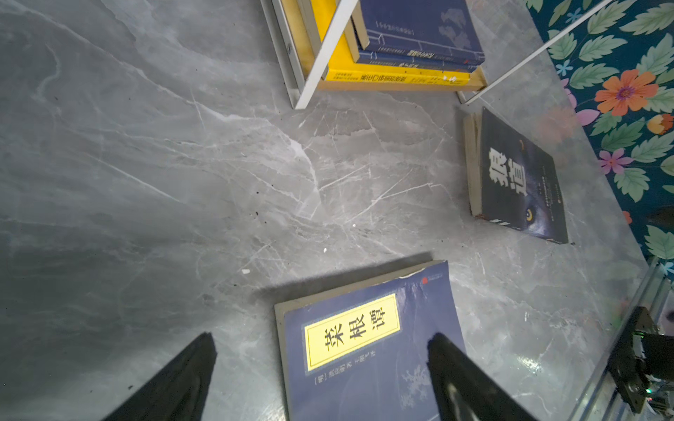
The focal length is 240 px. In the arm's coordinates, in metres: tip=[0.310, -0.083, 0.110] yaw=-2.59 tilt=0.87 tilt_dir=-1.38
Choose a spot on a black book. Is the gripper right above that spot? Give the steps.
Black book: at (517, 179)
Going straight down, the gripper lands at: (282, 325)
Offset right in the picture ≈ 0.348 m
Offset up in the picture ≈ 0.174 m
Picture right, in the arm's axes = (cos(yaw), sin(yaw)) = (cos(-2.59), sin(-2.59)) = (-0.852, -0.524)
Picture up, in the arm's axes = (-sin(yaw), cos(yaw)) = (0.524, -0.852)
Move = offset right · picture right + offset up · picture up = 0.348 · (-0.852, -0.524) + 0.174 · (0.524, -0.852) = (-0.205, -0.331) m
Target = tip + move = (0.310, -0.083) + (-0.205, -0.331) = (0.105, -0.414) m
Distance to move = √((-0.205)² + (-0.331)²) = 0.389 m
Lined up (within 0.02 m)? 0.389 ≥ 0.02, so no
